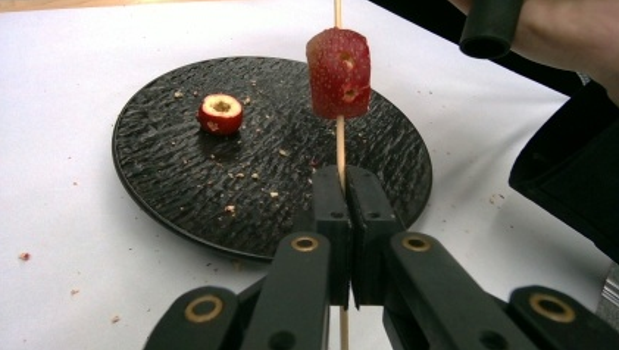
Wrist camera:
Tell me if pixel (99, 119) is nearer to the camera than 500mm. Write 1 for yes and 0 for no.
1

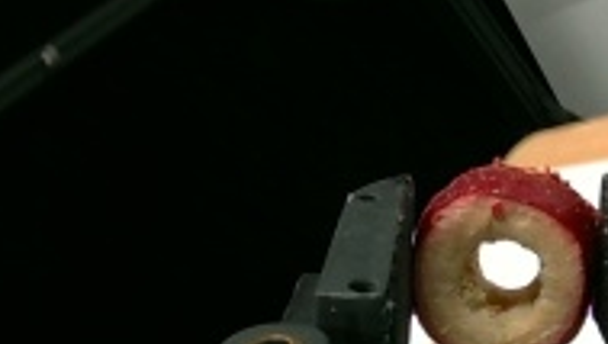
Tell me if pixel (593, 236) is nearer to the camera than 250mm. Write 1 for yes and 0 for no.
1

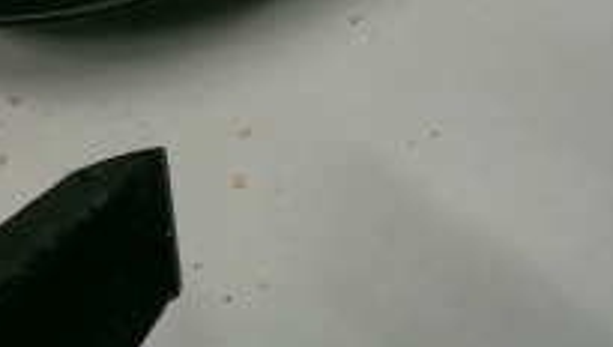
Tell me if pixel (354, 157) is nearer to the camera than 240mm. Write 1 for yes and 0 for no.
1

